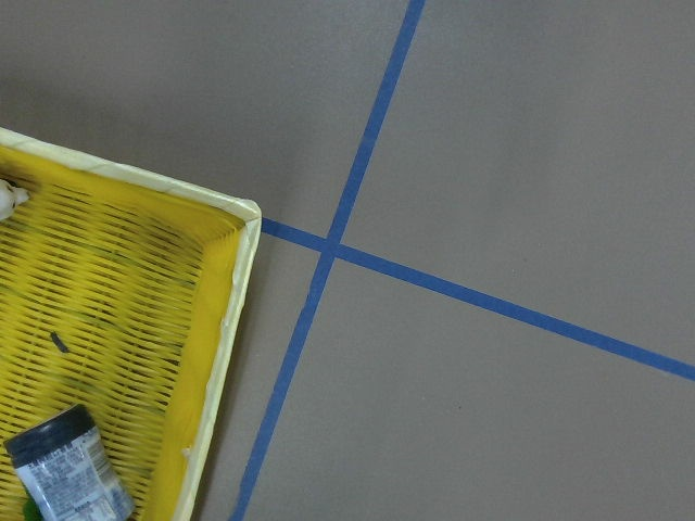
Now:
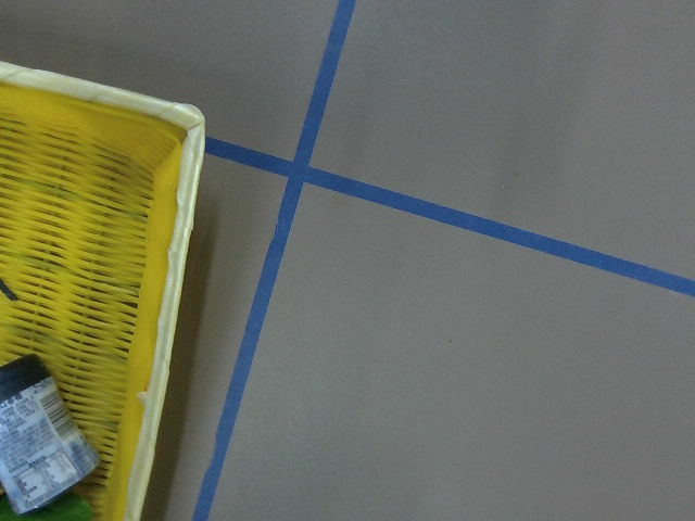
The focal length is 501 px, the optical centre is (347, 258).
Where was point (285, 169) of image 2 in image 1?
[318, 245]
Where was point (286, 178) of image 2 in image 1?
[318, 253]
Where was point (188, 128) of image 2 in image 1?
[247, 220]
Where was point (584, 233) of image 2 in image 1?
[584, 315]
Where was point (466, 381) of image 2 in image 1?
[472, 445]
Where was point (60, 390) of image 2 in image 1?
[102, 438]
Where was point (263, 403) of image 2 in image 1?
[285, 457]
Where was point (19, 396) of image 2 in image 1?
[70, 445]
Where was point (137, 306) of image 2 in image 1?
[179, 364]
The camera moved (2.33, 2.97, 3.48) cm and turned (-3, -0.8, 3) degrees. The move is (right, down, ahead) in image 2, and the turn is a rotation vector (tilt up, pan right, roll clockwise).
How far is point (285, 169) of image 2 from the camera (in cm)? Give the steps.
In image 1: (318, 245)
Lens distortion: small
With the camera's turn undone = (318, 245) rotated by (3, 0.8, -3) degrees = (324, 220)
Shift in y = 220 − 169 = 51 px
Pixels from centre = 220 − 258 = -38 px
Depth = (focal length × move down − pixels from centre × move ahead) / shift = (501 × 2.97 − (-38) × 3.48) / 51 = (1487.97 − (-132.24)) / 51 = 1620.21 / 51 = 31.8 cm
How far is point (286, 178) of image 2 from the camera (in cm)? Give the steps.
In image 1: (318, 253)
Lens distortion: small
With the camera's turn undone = (318, 253) rotated by (3, 0.8, -3) degrees = (324, 228)
Shift in y = 228 − 178 = 50 px
Pixels from centre = 228 − 258 = -30 px
Depth = (focal length × move down − pixels from centre × move ahead) / shift = (501 × 2.97 − (-30) × 3.48) / 50 = (1487.97 − (-104.4)) / 50 = 1592.37 / 50 = 31.8 cm
